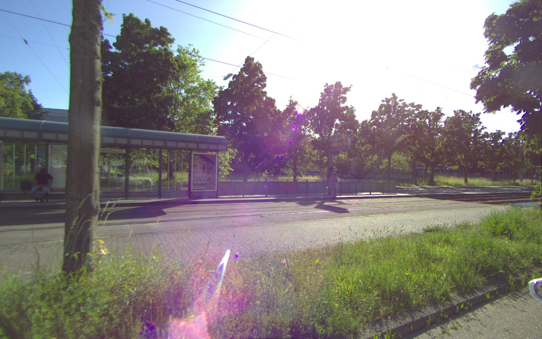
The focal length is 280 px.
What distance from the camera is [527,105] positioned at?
8494 mm

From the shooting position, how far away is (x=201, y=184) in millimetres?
13924

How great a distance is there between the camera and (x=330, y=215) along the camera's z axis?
30.7 feet

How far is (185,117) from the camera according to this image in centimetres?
2825

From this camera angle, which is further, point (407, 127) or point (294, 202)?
point (407, 127)

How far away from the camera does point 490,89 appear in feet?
25.8

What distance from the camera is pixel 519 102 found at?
881cm

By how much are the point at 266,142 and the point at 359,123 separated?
62.9ft

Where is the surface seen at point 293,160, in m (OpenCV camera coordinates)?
(2.77, -1.48, 37.70)

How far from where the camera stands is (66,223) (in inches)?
278

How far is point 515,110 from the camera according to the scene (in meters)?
8.86

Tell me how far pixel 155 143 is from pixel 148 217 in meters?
4.55

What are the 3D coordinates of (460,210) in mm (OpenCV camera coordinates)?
(7044, 1412, 10424)

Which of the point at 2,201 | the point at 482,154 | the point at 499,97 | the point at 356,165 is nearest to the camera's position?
the point at 499,97

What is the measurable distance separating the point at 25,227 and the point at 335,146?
49.2ft

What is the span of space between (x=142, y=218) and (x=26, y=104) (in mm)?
29633

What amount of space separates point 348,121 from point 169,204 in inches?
1095

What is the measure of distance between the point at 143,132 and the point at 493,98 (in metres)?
12.7

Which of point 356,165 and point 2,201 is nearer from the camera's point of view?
point 2,201

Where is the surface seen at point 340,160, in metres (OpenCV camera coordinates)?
(10.80, -1.79, 44.74)

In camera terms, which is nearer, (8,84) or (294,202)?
(294,202)

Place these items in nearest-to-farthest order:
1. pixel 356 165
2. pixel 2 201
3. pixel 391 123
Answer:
pixel 2 201 → pixel 391 123 → pixel 356 165

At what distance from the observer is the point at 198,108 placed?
29.1 metres
